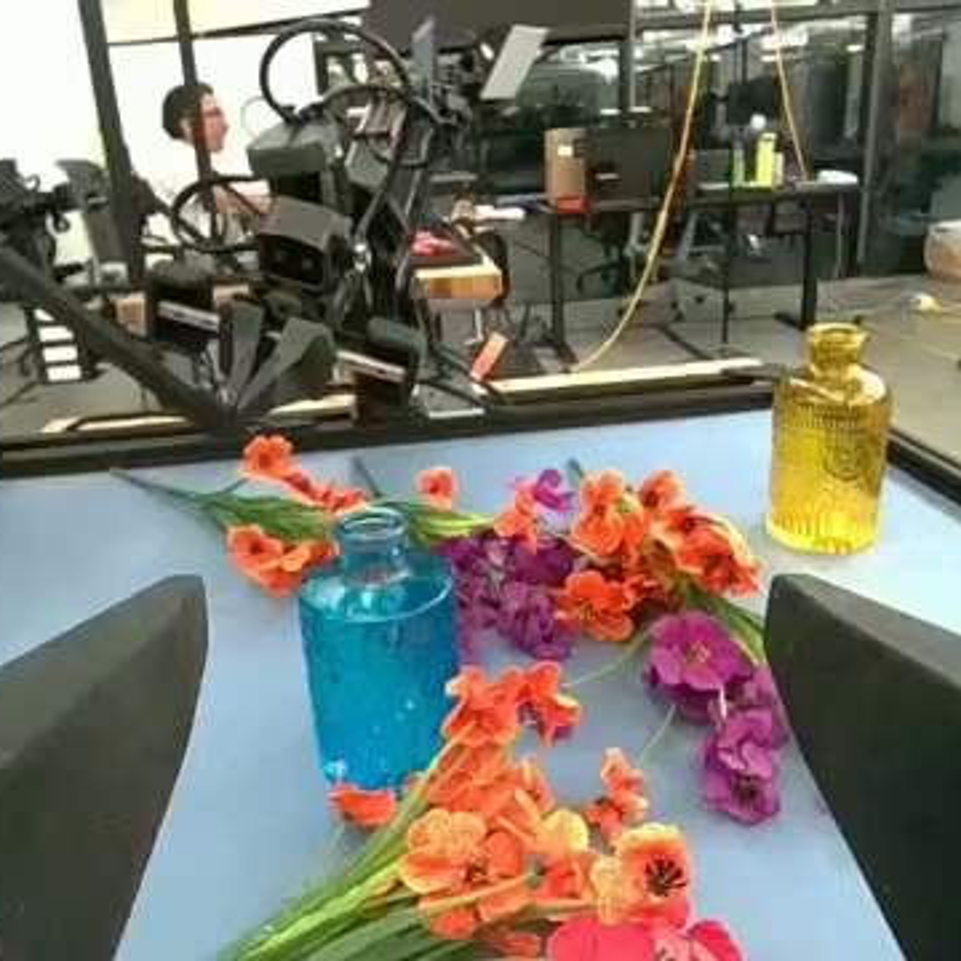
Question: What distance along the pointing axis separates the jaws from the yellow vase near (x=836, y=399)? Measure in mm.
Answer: ~378 millimetres

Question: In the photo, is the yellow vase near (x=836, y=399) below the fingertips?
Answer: nope

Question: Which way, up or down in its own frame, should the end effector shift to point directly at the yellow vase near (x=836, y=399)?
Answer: down

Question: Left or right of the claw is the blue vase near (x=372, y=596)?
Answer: left

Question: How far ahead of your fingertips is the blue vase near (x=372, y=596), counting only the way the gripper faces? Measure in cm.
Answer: ~19.4 centimetres

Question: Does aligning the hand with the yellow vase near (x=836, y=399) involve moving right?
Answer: yep

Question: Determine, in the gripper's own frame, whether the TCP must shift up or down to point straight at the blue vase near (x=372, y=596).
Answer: down

